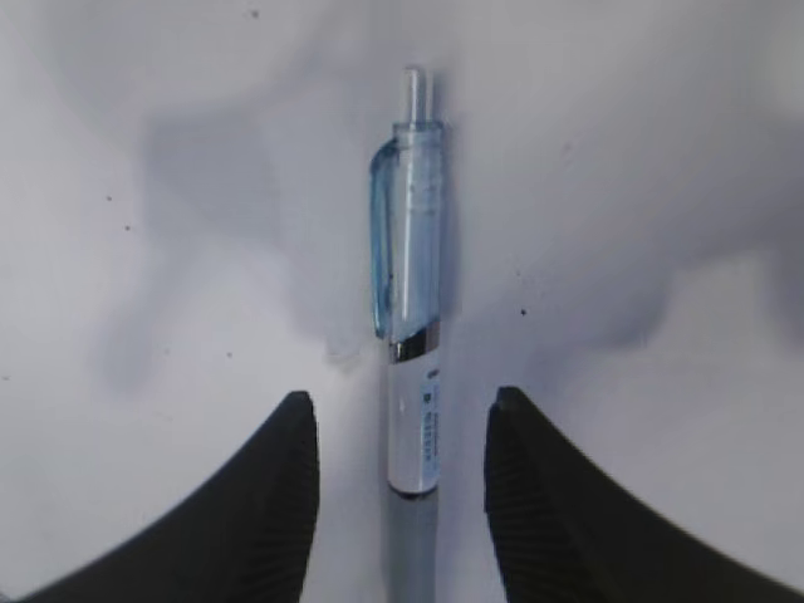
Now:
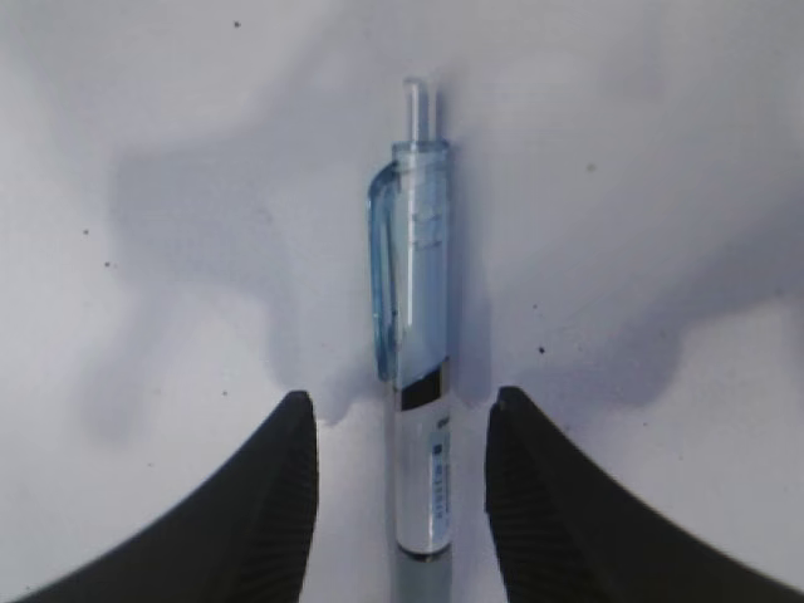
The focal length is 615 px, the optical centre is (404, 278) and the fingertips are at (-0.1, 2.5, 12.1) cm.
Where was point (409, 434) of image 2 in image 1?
[402, 384]
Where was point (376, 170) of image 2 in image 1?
[377, 146]
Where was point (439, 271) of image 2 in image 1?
[432, 237]
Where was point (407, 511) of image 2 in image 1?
[399, 455]
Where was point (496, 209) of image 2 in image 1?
[484, 183]
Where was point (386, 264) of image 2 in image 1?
[384, 232]
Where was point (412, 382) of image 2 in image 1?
[405, 338]
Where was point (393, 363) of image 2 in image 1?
[389, 321]
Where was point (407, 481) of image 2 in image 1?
[399, 427]
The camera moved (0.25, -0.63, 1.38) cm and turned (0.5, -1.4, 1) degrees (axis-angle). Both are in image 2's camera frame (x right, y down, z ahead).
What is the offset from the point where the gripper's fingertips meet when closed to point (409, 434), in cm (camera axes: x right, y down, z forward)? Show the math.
Same point in image 1: (402, 384)
Lens distortion: small
Corrected for the turn = (402, 384) rotated by (-0.5, 1.4, -1) degrees = (419, 389)
Parallax in y = 389 - 434 = -45 px
Pixels from centre = 389 - 278 = 111 px
Depth = (focal length * move down - pixels from centre * move ahead) / parallax = (615 * (-0.63) - 111 * 1.38) / (-45) = (-387.45 - 153.18) / (-45) = -540.63 / (-45) = 12.0 cm
Right of the camera = (x - centre x) * depth / focal length = (409 - 404) * 12.0 / 615 = 0.1 cm
Down from the camera = (y - centre y) * depth / focal length = (434 - 278) * 12.0 / 615 = 3.0 cm
From the fingertips = (right, down, depth) - fingertips = (0.1, 3.0, 12.0) - (-0.1, 2.5, 12.1) = (0.2, 0.5, -0.1) cm
Between the fingers? yes
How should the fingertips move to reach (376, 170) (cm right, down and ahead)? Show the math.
Same point in image 1: (377, 146)
Lens distortion: small
Corrected for the turn = (377, 146) rotated by (-0.5, 1.4, -1) degrees = (390, 152)
Parallax in y = 152 - 170 = -18 px
Pixels from centre = 152 - 278 = -126 px
Depth = (focal length * move down - pixels from centre * move ahead) / parallax = (615 * (-0.63) - (-126) * 1.38) / (-18) = (-387.45 - (-173.88)) / (-18) = -213.57 / (-18) = 11.9 cm
Right of the camera = (x - centre x) * depth / focal length = (376 - 404) * 11.9 / 615 = -0.5 cm
Down from the camera = (y - centre y) * depth / focal length = (170 - 278) * 11.9 / 615 = -2.1 cm
From the fingertips = (right, down, depth) - fingertips = (-0.5, -2.1, 11.9) - (-0.1, 2.5, 12.1) = (-0.4, -4.6, -0.2) cm
Between the fingers? no
